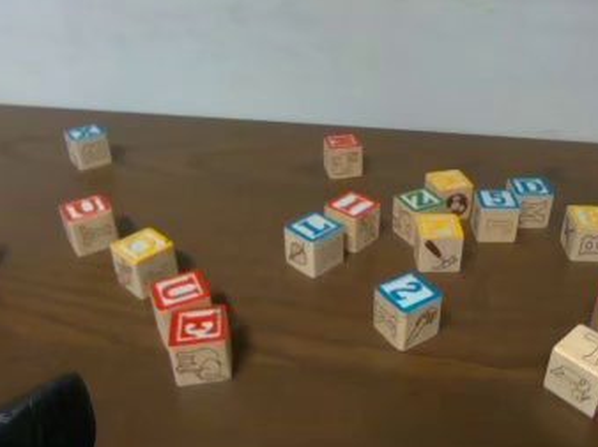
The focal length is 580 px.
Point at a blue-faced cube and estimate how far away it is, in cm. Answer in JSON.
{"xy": [315, 234], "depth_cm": 38.8}
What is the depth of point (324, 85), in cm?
60.5
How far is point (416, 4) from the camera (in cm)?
55.3
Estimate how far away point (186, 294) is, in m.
0.332
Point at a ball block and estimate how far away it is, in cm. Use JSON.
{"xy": [590, 227], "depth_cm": 40.7}
